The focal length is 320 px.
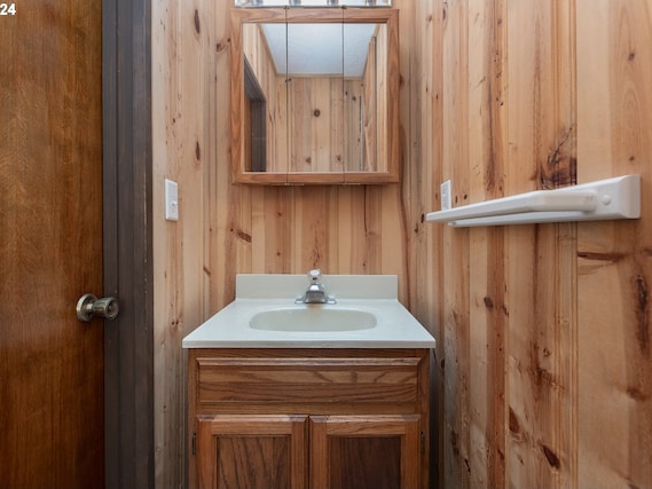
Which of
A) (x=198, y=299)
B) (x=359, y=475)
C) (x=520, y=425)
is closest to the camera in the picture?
(x=520, y=425)

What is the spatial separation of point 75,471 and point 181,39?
124 centimetres

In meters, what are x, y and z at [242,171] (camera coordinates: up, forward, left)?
(0.28, 1.21, 0.32)

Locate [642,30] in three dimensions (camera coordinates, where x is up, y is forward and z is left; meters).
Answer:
(0.26, 0.38, -0.38)

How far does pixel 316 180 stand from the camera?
1.22m

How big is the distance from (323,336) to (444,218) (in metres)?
0.42

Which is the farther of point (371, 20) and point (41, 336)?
point (371, 20)

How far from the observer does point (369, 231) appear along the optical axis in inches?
50.3

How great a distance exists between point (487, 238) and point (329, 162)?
686 millimetres

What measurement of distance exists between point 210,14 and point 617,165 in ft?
4.62

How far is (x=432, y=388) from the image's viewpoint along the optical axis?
1.11m

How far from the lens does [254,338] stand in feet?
2.67

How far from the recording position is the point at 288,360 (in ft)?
2.64

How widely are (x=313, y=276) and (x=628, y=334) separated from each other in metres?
0.89

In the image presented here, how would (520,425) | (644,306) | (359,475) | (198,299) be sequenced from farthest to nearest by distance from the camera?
(198,299) → (359,475) → (520,425) → (644,306)

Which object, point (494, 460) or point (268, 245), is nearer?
point (494, 460)

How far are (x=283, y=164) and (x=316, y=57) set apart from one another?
43 centimetres

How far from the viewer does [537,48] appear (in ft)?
1.82

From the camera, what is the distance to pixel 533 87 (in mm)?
572

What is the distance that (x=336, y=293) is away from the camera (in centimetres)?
127

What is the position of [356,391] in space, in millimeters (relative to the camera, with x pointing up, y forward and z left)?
(-369, 800, -78)

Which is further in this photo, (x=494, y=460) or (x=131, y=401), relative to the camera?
(x=131, y=401)

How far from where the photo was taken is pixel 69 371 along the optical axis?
2.42 ft
